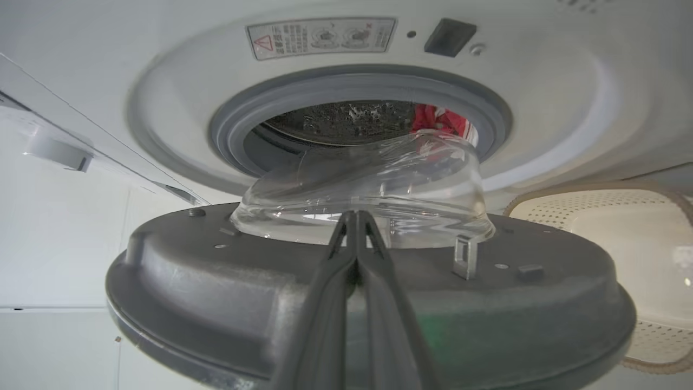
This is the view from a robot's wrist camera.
Say which is nearer to the lens: the spot at pixel 217,23 or the spot at pixel 203,158. Answer in JSON. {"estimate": "spot at pixel 217,23"}
Estimate how far from the lens the spot at pixel 353,76 is. I need it in inches. Answer in JSON. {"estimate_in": 6.7}
How far is the spot at pixel 575,24 from me, looking through this camera in inches? Answer in JSON. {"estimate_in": 4.3}
How far back from the lens is the spot at pixel 588,78 in inches? Answer in JSON. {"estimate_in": 5.6}
Which one is more distant from the lens: the spot at pixel 616,49 or the spot at pixel 176,63? Answer in JSON. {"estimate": "spot at pixel 176,63"}
